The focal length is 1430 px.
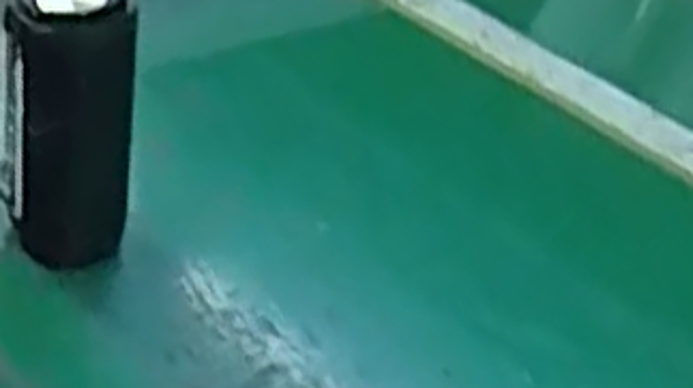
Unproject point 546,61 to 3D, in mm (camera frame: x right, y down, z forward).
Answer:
(136, -92, 992)

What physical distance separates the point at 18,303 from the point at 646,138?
0.428 metres

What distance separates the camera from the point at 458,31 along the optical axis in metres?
0.999

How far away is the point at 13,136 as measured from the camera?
26.79 inches

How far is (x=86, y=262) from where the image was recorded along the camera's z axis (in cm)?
71.5

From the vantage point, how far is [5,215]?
734 millimetres

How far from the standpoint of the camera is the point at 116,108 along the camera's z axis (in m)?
0.678

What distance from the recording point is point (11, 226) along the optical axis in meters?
0.725

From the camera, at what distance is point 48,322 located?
693 mm

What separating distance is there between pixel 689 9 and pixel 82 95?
896 millimetres

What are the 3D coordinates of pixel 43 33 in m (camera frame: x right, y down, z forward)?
(-0.138, -0.074, 0.643)

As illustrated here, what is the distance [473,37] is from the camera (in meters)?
1.004

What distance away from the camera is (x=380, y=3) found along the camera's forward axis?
39.87 inches

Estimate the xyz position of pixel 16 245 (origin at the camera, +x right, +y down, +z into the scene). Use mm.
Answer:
(-169, 27, 725)
